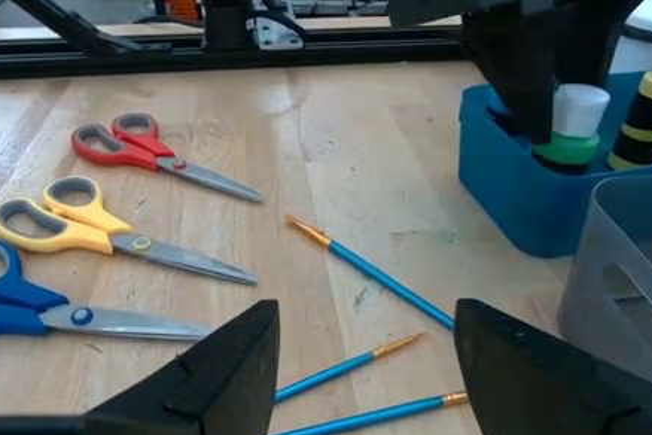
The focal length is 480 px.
left or right for the yellow-handled scissors near (84,227)
Answer:
Left, that's it.
how far left or right do the fingers have to go to be in line with the blue bin near (533,200)
Give it in centimeters.
Answer:
Best guess: 11.6 cm to the right.
